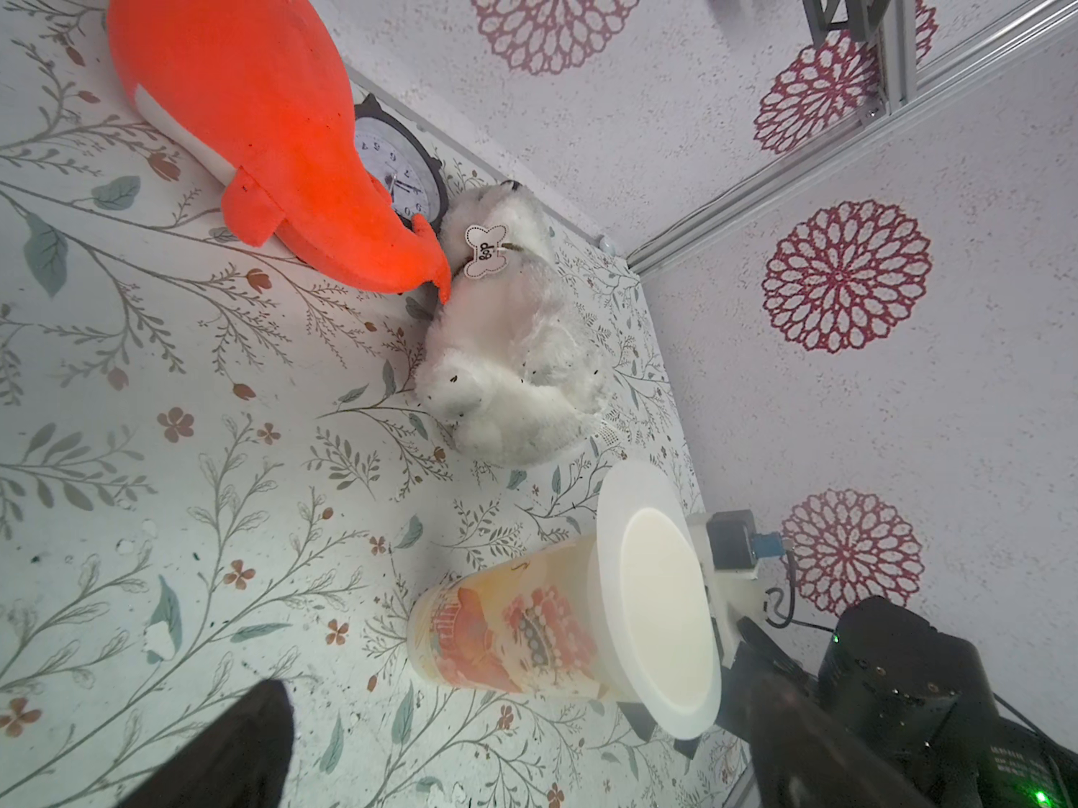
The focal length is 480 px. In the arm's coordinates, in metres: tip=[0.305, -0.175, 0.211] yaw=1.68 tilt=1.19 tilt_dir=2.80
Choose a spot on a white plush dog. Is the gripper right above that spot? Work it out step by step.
White plush dog: at (530, 411)
Spot straight below the gripper: (195, 714)
Gap right in the picture ≈ 0.142 m
Gap up in the picture ≈ 0.183 m
Picture right, in the arm's axes = (cos(yaw), sin(yaw)) = (cos(1.68), sin(1.68)) = (-0.109, 0.994)
Picture up, in the arm's axes = (-sin(yaw), cos(yaw)) = (-0.994, -0.109)
Move = gap right × picture right + gap up × picture up = 0.142 × (-0.109, 0.994) + 0.183 × (-0.994, -0.109) = (-0.197, 0.121) m
New position = tip + move = (0.305, -0.175) + (-0.197, 0.121) = (0.108, -0.054) m
Distance to move = √((-0.197)² + 0.121²) = 0.231 m
Lined up (within 0.02 m)? 0.231 ≥ 0.02, so no
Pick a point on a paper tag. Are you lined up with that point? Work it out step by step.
Paper tag: at (487, 262)
Spot straight below the gripper: (195, 714)
Gap right in the picture ≈ 0.087 m
Gap up in the picture ≈ 0.279 m
Picture right, in the arm's axes = (cos(yaw), sin(yaw)) = (cos(1.68), sin(1.68)) = (-0.109, 0.994)
Picture up, in the arm's axes = (-sin(yaw), cos(yaw)) = (-0.994, -0.109)
Move = gap right × picture right + gap up × picture up = 0.087 × (-0.109, 0.994) + 0.279 × (-0.994, -0.109) = (-0.287, 0.056) m
New position = tip + move = (0.305, -0.175) + (-0.287, 0.056) = (0.018, -0.119) m
Distance to move = √((-0.287)² + 0.056²) = 0.292 m
Lined up (within 0.02 m)? 0.292 ≥ 0.02, so no
